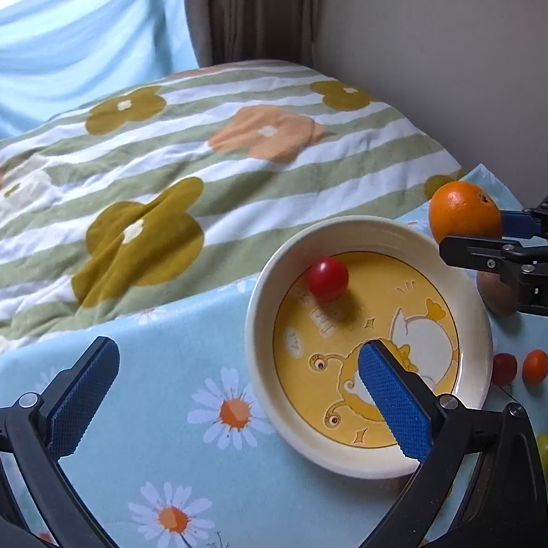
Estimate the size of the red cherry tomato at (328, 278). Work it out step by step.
True span: about 3.3 cm
Edge pixels: (328, 257), (328, 301)
Span in the image = 301 - 257 = 44 px
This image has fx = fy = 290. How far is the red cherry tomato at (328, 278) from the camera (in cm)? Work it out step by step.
Depth = focal length * true span / span in the image = 290 * 3.3 / 44 = 21.8 cm
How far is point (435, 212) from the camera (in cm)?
14.5
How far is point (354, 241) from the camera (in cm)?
22.9
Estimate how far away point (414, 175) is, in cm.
54.8
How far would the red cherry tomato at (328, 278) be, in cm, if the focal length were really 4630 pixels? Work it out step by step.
Depth = focal length * true span / span in the image = 4630 * 3.3 / 44 = 347.2 cm
